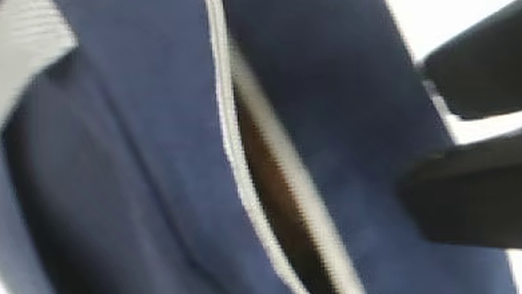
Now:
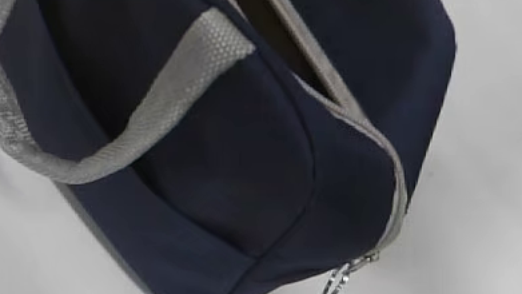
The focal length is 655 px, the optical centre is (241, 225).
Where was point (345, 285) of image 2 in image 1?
out of view
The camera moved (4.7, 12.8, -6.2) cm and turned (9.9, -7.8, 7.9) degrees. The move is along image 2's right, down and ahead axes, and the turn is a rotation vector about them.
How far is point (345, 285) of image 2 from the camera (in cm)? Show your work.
Match in image 1: out of view, so can't triangulate
Estimated depth: about 41.7 cm
